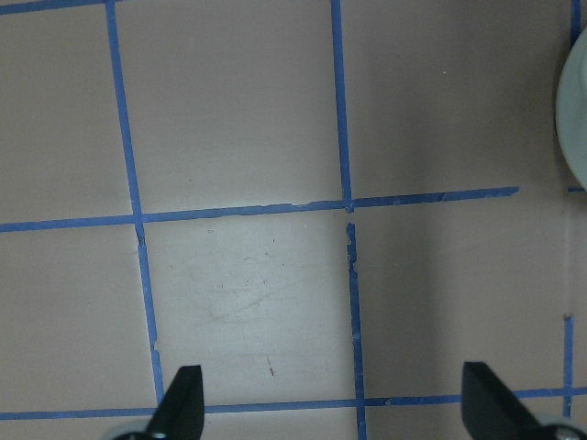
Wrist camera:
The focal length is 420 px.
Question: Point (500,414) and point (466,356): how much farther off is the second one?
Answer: 0.374 m

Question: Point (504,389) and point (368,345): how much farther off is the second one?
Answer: 0.371 m

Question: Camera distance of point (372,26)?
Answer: 0.442 m

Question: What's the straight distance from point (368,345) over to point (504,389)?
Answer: 0.384 m

